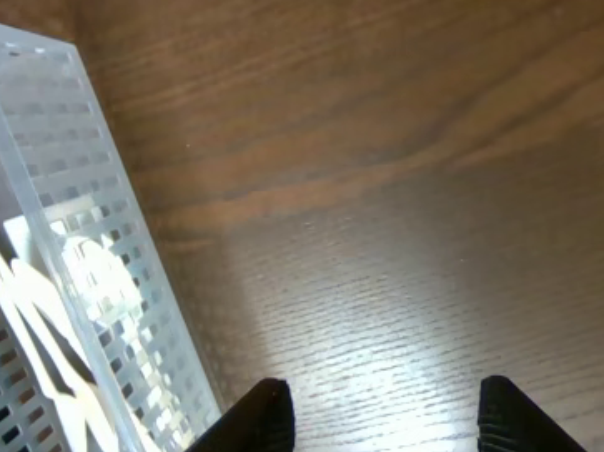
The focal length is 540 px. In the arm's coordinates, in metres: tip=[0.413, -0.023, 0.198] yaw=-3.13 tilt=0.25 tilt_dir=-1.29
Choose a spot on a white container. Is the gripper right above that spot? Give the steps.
White container: at (20, 133)
Spot straight below the gripper: (404, 212)
Error right in the picture ≈ -0.155 m
Error up in the picture ≈ 0.046 m
Picture right, in the arm's axes = (cos(yaw), sin(yaw)) = (cos(-3.13), sin(-3.13)) = (-1.000, -0.012)
Picture up, in the arm's axes = (-sin(yaw), cos(yaw)) = (0.012, -1.000)
Move = error right × picture right + error up × picture up = -0.155 × (-1.000, -0.012) + 0.046 × (0.012, -1.000) = (0.156, -0.044) m
Goal = tip + move = (0.413, -0.023) + (0.156, -0.044) = (0.569, -0.067) m
Distance to move = √(0.156² + (-0.044)²) = 0.162 m
Lined up (within 0.02 m)? 0.162 ≥ 0.02, so no
